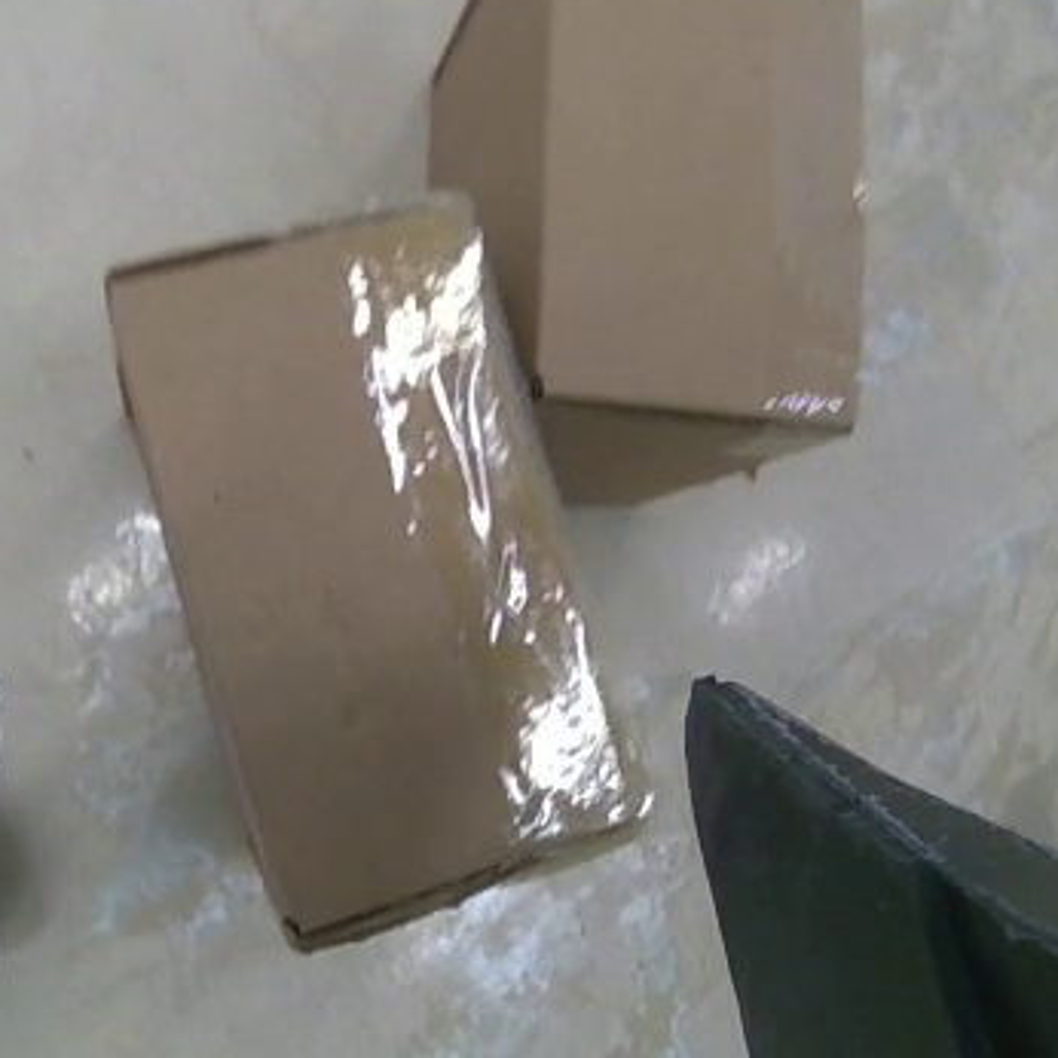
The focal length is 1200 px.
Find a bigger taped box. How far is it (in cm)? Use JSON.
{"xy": [328, 402], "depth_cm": 19.3}
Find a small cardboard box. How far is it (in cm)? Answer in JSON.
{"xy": [646, 84], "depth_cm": 21.1}
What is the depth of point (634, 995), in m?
0.293
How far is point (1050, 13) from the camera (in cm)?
35.1
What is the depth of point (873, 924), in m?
0.093
